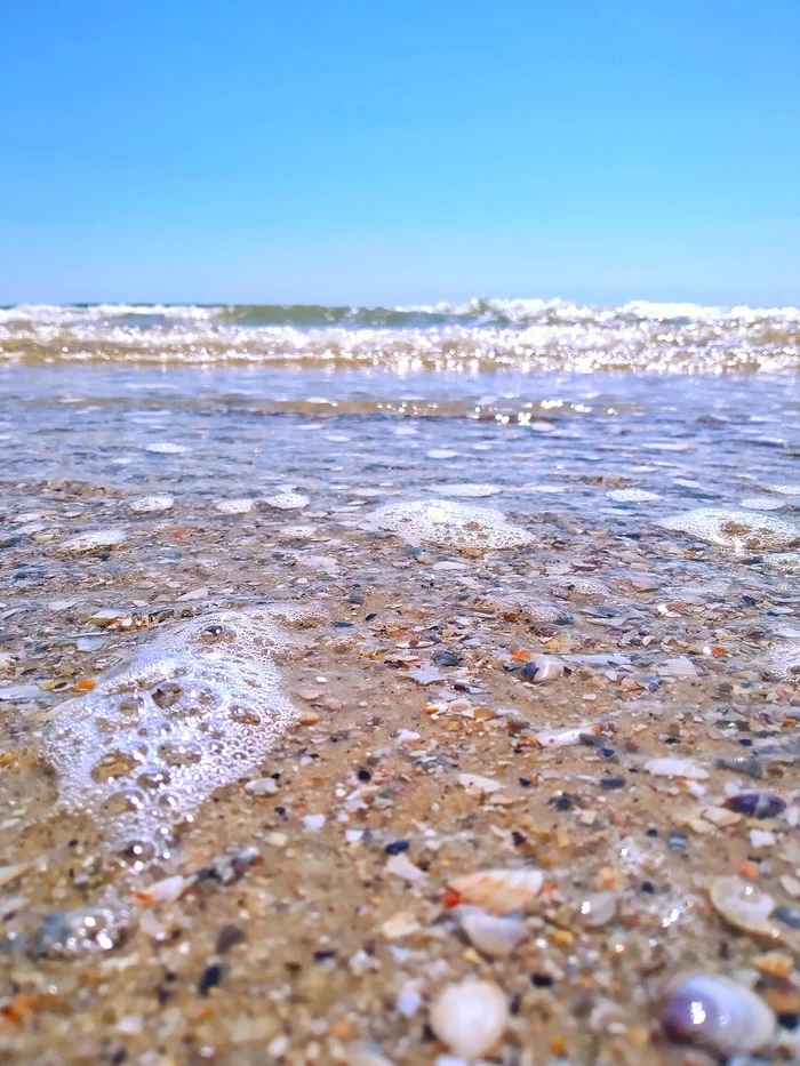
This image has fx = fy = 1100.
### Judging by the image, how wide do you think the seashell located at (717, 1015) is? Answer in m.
approximately 0.014 m

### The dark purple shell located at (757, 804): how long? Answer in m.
approximately 0.014 m

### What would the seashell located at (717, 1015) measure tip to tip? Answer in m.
approximately 0.022 m

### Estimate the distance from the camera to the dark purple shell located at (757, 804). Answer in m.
approximately 0.262 m

